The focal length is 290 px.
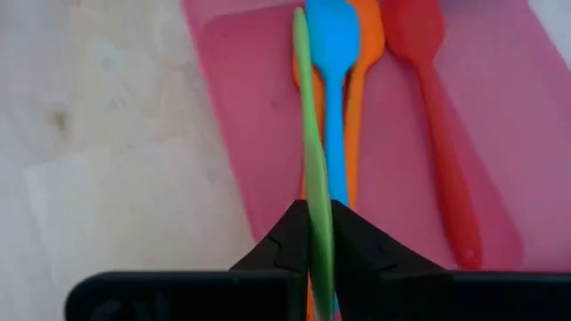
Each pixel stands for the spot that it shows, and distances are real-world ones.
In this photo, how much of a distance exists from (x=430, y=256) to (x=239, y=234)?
0.122 metres

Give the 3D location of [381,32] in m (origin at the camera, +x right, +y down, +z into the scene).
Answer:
(0.070, -0.096, 0.213)

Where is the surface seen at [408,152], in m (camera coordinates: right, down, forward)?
(0.085, -0.006, 0.203)

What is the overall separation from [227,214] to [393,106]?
140 millimetres

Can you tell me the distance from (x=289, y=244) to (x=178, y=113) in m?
0.152

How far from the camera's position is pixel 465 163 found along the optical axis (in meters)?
0.205

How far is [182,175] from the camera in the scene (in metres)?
0.181

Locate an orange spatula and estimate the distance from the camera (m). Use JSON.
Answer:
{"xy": [360, 72], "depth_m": 0.203}

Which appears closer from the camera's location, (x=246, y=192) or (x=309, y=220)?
(x=309, y=220)

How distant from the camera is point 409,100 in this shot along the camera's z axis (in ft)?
0.706

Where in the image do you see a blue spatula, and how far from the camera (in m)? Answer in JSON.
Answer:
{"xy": [333, 80], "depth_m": 0.189}

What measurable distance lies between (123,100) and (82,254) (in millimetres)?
98

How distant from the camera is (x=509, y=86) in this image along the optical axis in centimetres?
23.0

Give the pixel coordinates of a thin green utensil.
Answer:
(310, 142)

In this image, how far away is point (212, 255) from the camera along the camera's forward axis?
0.170 metres

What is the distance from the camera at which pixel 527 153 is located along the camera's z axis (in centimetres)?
21.3

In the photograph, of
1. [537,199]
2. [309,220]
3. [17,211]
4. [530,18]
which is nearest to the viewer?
[309,220]

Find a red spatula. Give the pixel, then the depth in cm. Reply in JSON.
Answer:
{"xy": [435, 106], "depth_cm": 21.2}

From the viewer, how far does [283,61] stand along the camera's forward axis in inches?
8.36

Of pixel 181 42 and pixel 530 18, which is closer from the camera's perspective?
pixel 181 42

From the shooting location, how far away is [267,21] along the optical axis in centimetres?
22.1
